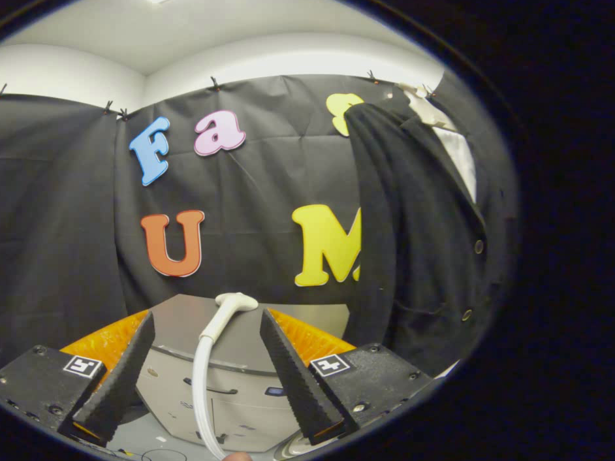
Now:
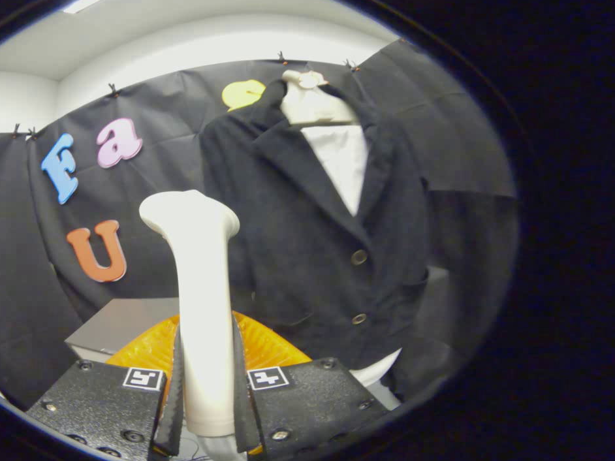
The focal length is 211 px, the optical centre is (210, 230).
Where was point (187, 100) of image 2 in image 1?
[292, 103]
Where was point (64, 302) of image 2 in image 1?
[116, 289]
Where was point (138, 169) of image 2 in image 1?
[237, 162]
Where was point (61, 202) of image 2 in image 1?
[144, 183]
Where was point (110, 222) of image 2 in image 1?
[195, 213]
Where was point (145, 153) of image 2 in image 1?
[247, 147]
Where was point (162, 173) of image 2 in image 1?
[264, 169]
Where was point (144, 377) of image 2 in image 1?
on the gripper
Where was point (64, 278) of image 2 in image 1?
[124, 264]
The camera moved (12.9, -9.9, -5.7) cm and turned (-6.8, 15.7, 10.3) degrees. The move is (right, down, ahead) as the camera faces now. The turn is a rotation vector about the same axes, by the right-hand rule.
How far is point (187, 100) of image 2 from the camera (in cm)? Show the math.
Match in image 1: (292, 103)
Lens distortion: too large to triangulate
Depth ≈ 63.5 cm
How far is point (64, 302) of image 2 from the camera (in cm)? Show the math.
Match in image 1: (116, 289)
Lens distortion: too large to triangulate
Depth ≈ 83.5 cm
